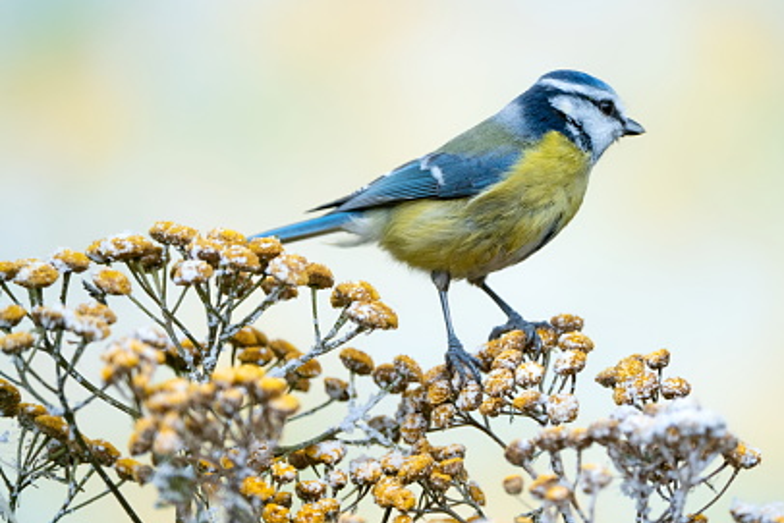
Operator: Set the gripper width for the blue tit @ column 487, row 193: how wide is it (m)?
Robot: 0.056 meters
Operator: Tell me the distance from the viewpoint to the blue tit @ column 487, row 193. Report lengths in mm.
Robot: 455 millimeters
